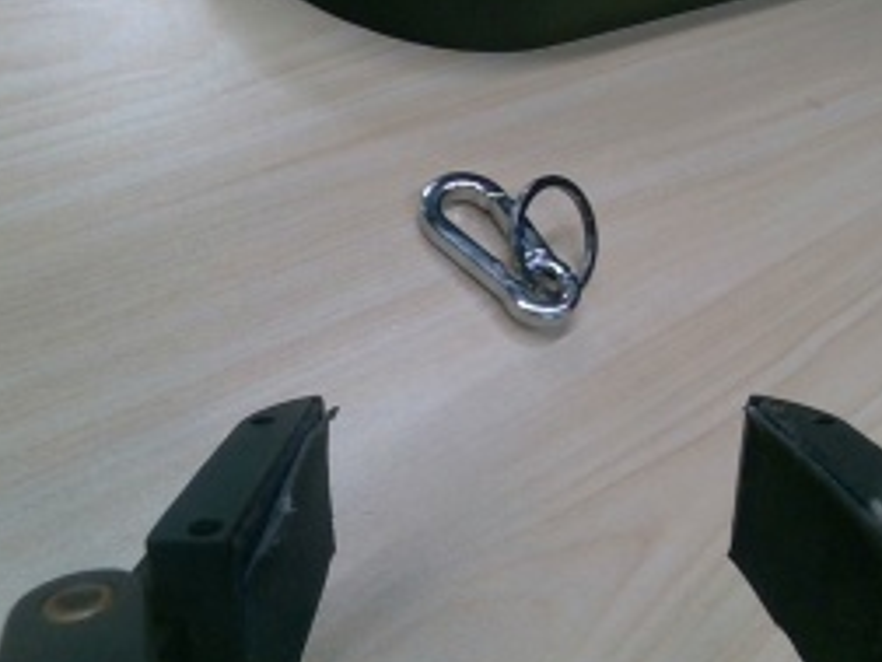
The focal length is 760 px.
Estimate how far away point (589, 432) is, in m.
0.173
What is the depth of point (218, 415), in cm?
15.2
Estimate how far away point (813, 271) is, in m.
0.219
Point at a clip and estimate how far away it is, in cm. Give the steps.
Position in the image: (537, 285)
Opposite edges: (460, 173), (583, 288)
Apparent size = √((583 − 460)² + (288 − 173)²) = 168 px
Actual size ≈ 4.4 cm
Depth = focal length × actual size / apparent size = 760 × 4.4 / 168 = 19.9 cm
